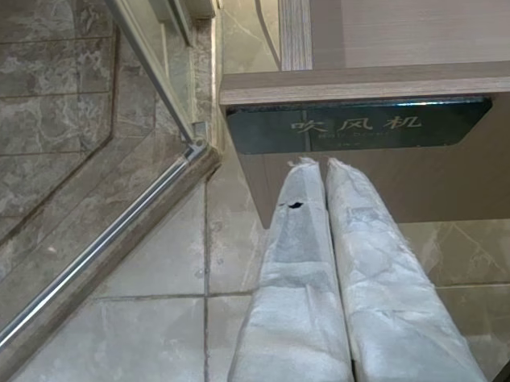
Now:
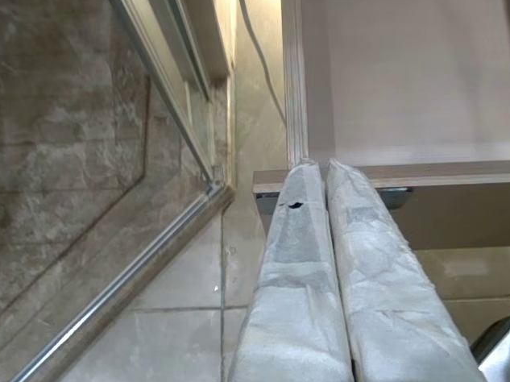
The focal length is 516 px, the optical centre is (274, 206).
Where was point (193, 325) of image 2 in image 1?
[171, 317]
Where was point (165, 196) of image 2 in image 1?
[136, 160]
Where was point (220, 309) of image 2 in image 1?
[203, 297]
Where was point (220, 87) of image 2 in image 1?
[203, 29]
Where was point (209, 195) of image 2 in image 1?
[189, 158]
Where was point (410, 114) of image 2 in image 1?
[445, 39]
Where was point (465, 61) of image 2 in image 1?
out of view
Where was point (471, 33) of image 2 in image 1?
out of view
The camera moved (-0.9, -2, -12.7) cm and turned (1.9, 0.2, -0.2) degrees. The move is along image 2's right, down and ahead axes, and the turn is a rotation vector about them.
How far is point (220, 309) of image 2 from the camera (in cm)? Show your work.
In image 1: (203, 297)
Lens distortion: small
With the camera's turn undone = (203, 297) rotated by (-1.9, -0.2, 0.2) degrees = (200, 315)
Shift in x = 200 − 220 = -20 px
Pixels from centre = 200 − 274 = -74 px
Depth = (focal length × move right − pixels from centre × move ahead) ÷ shift = (516 × (-0.9) − (-74) × (-12.7)) ÷ (-20) = (-464.4 − 939.8) ÷ (-20) = -1404.2 ÷ (-20) = 70.2 cm
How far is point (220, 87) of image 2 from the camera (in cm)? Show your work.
In image 1: (203, 29)
Lens distortion: small
With the camera's turn undone = (203, 29) rotated by (-1.9, -0.2, 0.2) degrees = (203, 48)
Shift in y = 48 − 87 = -39 px
Pixels from centre = 48 − 206 = -158 px
Depth = (focal length × move down − pixels from centre × move ahead) ÷ shift = (516 × (-2) − (-158) × (-12.7)) ÷ (-39) = (-1032 − 2006.6) ÷ (-39) = -3038.6 ÷ (-39) = 77.9 cm
